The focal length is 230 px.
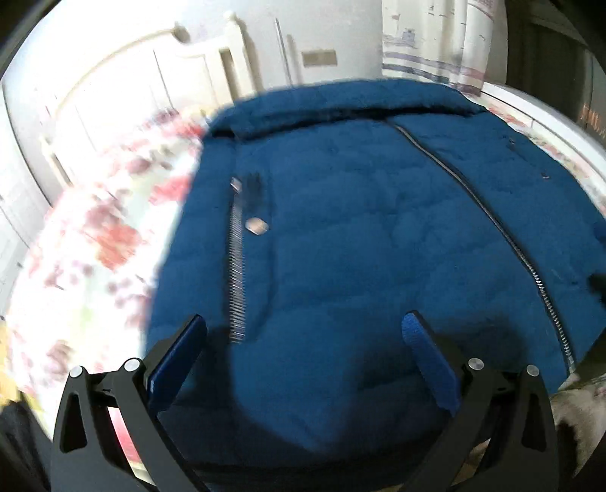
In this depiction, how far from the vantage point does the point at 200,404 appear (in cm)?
9.4

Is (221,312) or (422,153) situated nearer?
(221,312)

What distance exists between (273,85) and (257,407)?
50.22 inches

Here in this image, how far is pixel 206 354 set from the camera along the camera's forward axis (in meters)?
0.112

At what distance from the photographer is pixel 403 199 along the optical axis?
16.4 centimetres

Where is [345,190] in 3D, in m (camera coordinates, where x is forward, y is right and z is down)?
(0.182, 0.033, -0.047)

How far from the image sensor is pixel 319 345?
10.9 centimetres

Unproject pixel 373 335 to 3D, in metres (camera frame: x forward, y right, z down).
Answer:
(0.107, 0.034, 0.043)

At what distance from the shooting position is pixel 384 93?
0.287 meters

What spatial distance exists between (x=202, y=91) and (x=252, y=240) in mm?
1170

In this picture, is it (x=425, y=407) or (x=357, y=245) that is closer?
(x=425, y=407)

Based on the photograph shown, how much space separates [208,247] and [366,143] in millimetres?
192

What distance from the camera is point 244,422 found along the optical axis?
87mm

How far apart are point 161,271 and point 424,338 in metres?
0.182

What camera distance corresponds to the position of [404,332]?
101 millimetres

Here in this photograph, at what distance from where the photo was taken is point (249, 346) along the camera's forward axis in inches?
4.48

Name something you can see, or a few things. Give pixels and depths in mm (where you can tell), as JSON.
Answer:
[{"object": "floral bedspread", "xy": [94, 227]}, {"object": "blue padded jacket", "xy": [341, 227], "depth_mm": 158}]
